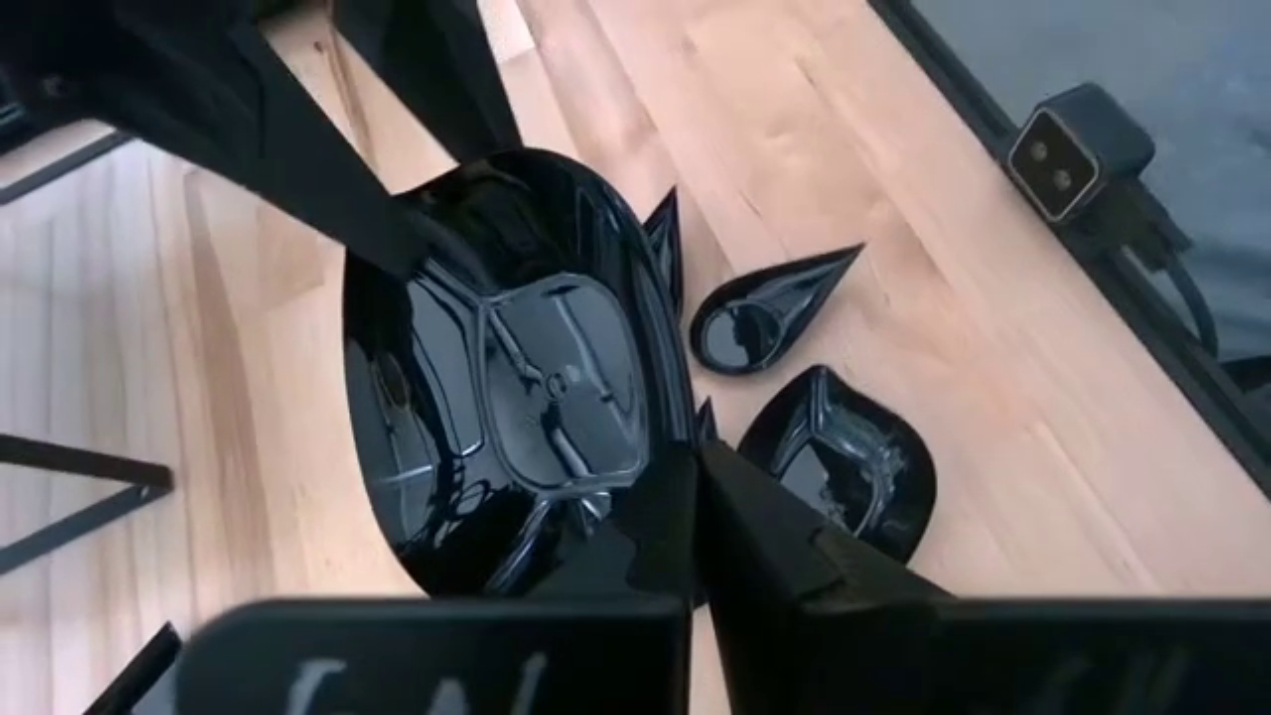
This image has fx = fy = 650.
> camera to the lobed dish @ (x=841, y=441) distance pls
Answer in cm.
~28.3 cm
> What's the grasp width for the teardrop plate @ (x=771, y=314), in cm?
~4.0 cm
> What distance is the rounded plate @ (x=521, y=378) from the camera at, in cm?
~13.0 cm
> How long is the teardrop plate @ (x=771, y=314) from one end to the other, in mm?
~79 mm
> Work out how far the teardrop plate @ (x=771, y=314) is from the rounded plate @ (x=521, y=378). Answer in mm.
~215 mm
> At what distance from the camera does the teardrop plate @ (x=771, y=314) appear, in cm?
~32.4 cm
